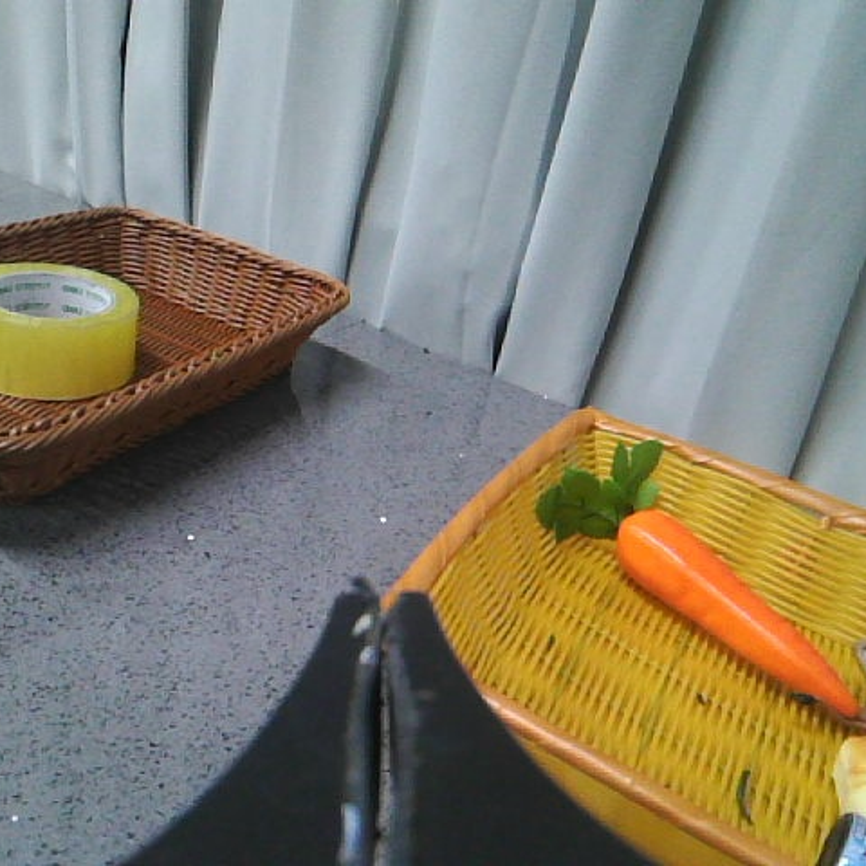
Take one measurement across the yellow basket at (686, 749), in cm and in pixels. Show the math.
Actual span ~ 21.1 cm
Opposite edges: (469, 502), (846, 729)
Span in the image = sqrt((846 - 469)**2 + (729 - 502)**2) = 440 px
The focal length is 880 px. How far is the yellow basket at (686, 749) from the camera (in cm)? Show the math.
Distance from the camera = focal length * actual span / span in the image = 880 * 21.1 / 440 = 42.2 cm
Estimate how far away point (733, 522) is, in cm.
51.8
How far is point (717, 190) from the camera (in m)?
0.614
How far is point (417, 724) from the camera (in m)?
0.081
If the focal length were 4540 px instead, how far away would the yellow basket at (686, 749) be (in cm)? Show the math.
Distance from the camera = focal length * actual span / span in the image = 4540 * 21.1 / 440 = 217.7 cm
